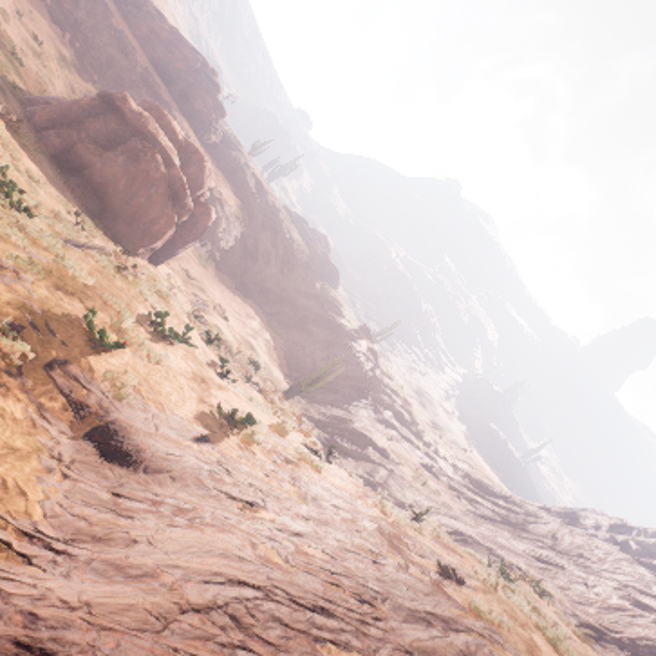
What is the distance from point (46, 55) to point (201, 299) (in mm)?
17083

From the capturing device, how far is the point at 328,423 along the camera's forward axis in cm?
4017

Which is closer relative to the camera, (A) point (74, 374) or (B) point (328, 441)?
(A) point (74, 374)

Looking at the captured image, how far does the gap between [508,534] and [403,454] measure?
9736mm

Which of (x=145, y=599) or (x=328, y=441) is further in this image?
(x=328, y=441)

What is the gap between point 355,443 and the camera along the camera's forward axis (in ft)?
128

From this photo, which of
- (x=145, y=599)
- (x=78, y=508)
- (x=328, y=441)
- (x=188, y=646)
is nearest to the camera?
(x=188, y=646)

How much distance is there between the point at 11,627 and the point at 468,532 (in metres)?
29.6

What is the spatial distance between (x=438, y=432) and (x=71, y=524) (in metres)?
53.3

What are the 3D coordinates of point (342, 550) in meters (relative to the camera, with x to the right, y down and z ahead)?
(0.27, 3.27, 8.53)

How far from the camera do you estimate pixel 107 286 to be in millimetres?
13047

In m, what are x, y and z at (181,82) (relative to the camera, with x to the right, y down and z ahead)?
(-12.43, -21.59, 52.76)

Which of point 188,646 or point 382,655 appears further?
point 382,655

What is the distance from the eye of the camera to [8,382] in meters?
8.24

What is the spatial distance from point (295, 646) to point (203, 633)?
939 millimetres

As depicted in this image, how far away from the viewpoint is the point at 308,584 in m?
7.08

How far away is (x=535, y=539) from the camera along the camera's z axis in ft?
131

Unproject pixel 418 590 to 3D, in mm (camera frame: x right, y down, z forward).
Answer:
(1354, 3788, 8254)

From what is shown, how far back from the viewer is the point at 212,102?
55.0 metres

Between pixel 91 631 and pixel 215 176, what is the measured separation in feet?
171

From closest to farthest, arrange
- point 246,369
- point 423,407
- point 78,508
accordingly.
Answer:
point 78,508
point 246,369
point 423,407

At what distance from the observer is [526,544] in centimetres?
3703

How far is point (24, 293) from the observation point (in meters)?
9.67
